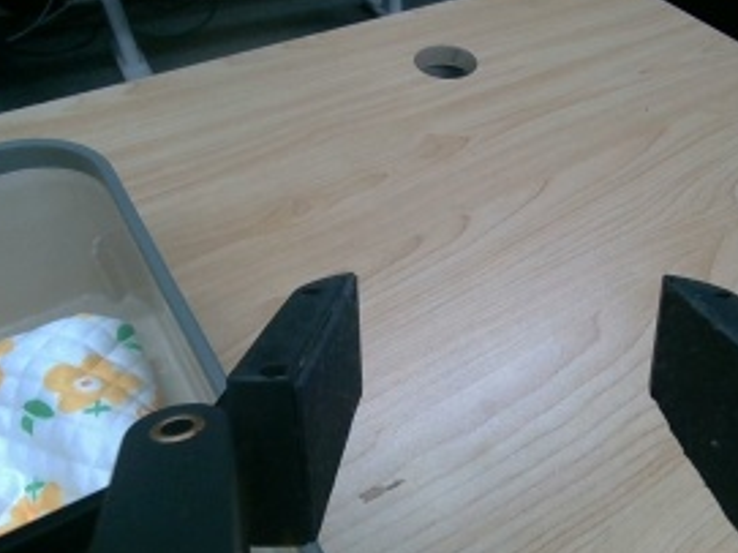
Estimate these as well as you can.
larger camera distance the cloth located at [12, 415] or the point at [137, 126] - The point at [137, 126]
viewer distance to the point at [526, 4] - 52.0 cm
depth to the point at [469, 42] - 47.9 cm
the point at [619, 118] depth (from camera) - 41.0 cm
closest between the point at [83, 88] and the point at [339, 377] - The point at [339, 377]
